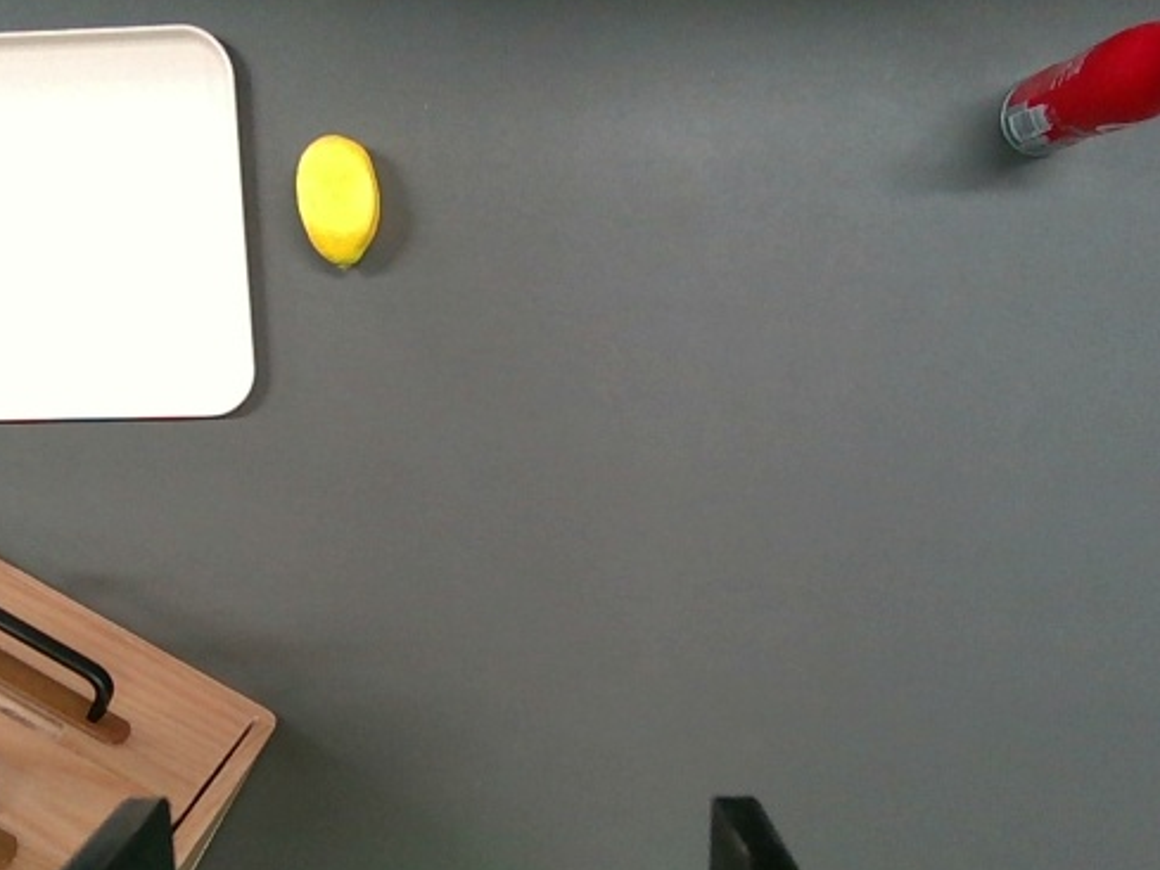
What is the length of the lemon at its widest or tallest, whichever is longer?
At its longest, the lemon measures roughly 84 millimeters.
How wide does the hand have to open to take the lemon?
The true width of the lemon is 54 millimeters.
